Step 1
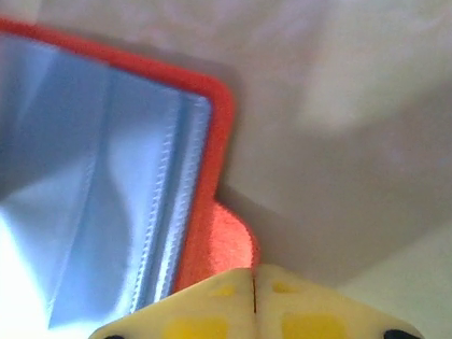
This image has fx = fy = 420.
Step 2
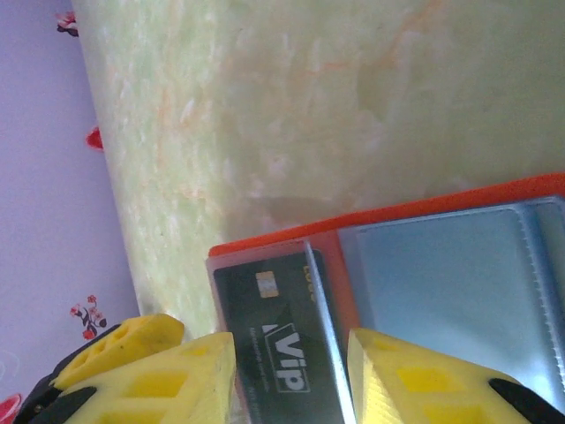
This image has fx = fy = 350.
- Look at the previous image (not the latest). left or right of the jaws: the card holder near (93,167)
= left
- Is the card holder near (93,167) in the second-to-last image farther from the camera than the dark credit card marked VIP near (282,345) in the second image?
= No
